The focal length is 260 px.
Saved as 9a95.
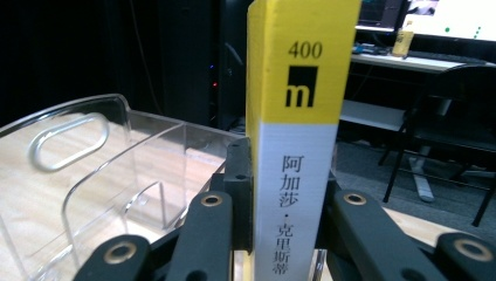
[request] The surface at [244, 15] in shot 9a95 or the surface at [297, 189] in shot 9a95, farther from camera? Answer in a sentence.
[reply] For the surface at [244, 15] in shot 9a95 versus the surface at [297, 189] in shot 9a95, the deeper object is the surface at [244, 15] in shot 9a95.
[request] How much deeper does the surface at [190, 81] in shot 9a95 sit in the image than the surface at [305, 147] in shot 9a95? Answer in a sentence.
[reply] With the surface at [305, 147] in shot 9a95 set to zero depth, the surface at [190, 81] in shot 9a95 sits at 1.47m.
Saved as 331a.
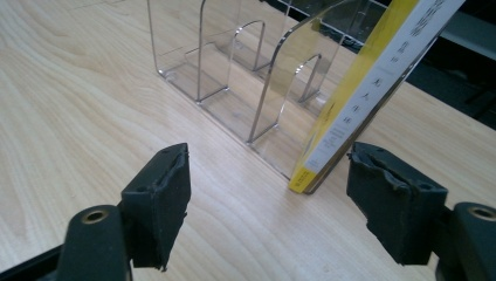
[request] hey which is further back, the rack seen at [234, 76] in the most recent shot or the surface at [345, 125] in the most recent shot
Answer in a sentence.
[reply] Between the rack seen at [234, 76] in the most recent shot and the surface at [345, 125] in the most recent shot, the greater distance from the camera belongs to the rack seen at [234, 76] in the most recent shot.
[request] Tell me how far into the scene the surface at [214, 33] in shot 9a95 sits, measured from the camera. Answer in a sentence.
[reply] From the lens, the surface at [214, 33] in shot 9a95 is about 1.45m away.
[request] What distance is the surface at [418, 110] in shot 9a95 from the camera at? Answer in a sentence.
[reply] The surface at [418, 110] in shot 9a95 appears at a camera distance of 1.32m.
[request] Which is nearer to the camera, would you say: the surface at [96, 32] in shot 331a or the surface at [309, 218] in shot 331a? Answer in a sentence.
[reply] Of the two, the surface at [96, 32] in shot 331a and the surface at [309, 218] in shot 331a, the one nearest the camera is the surface at [309, 218] in shot 331a.
